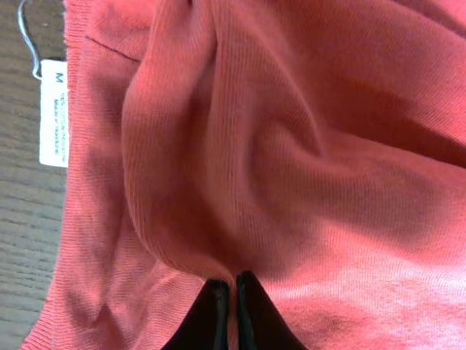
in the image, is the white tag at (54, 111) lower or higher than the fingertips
higher
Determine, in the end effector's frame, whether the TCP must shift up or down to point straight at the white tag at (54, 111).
up
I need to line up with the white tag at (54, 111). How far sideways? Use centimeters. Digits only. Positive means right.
-5.3
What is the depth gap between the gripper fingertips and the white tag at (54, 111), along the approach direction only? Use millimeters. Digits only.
23
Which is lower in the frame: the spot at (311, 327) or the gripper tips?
the spot at (311, 327)
